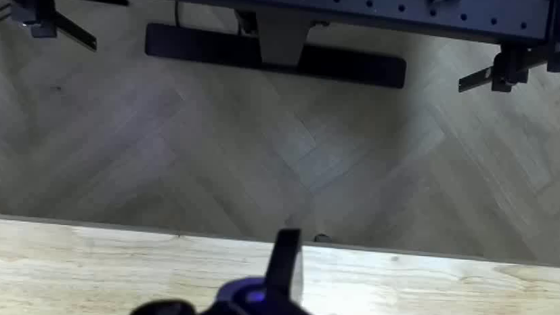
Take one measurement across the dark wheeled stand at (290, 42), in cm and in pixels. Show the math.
Real span ≈ 60.1 cm
Endpoints: (150, 24), (396, 57)
Apparent span = √((396 - 150)² + (57 - 24)²) = 248 px
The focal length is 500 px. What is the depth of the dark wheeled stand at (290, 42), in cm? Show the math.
Distance = focal length · real span / apparent span = 500 · 60.1 / 248 = 121.2 cm
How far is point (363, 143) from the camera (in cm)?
129.6
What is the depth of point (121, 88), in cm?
119.5
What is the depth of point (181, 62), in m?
1.212
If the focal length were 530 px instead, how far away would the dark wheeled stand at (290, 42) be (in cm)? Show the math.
Distance = focal length · real span / apparent span = 530 · 60.1 / 248 = 128.4 cm
